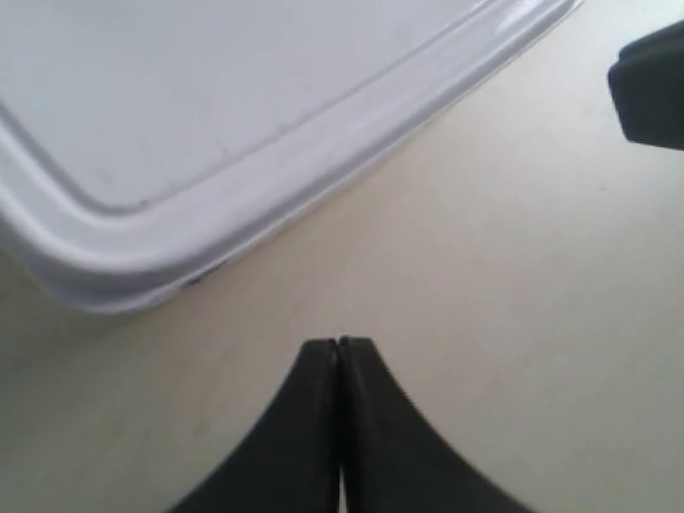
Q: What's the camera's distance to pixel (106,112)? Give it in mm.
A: ~128 mm
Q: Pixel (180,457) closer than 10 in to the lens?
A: Yes
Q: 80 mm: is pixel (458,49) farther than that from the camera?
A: Yes
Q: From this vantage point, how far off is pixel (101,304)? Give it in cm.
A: ~12.2 cm
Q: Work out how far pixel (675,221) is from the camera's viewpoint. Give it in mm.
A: ~254 mm
